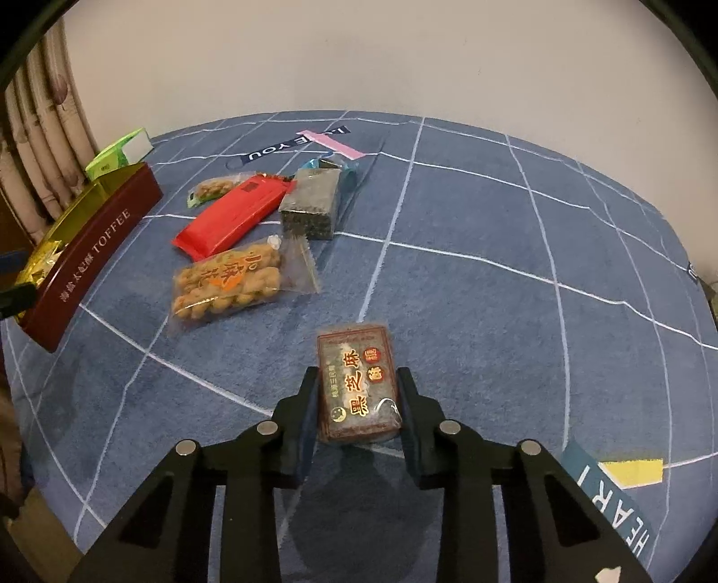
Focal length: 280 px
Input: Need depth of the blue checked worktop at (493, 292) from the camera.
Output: 156 mm
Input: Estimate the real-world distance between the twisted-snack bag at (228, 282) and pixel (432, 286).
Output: 118 mm
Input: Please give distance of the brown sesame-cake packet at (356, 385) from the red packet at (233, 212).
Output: 166 mm
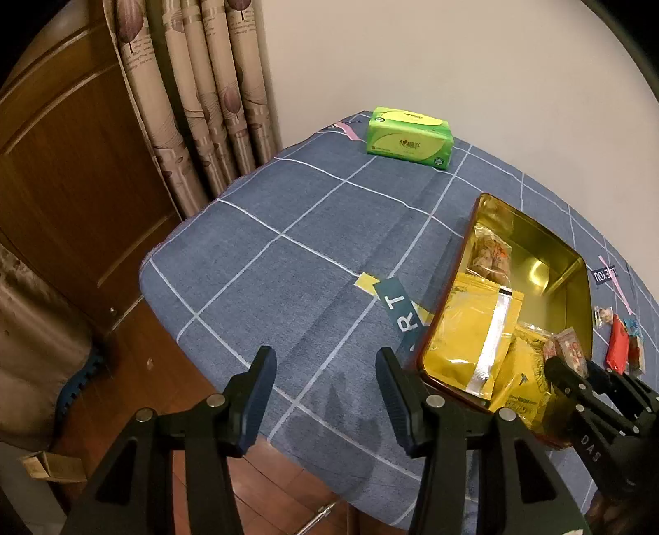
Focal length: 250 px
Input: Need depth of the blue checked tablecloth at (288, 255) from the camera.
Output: 257 mm
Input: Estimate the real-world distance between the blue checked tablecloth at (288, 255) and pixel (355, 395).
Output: 151 mm
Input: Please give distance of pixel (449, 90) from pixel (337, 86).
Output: 284 mm
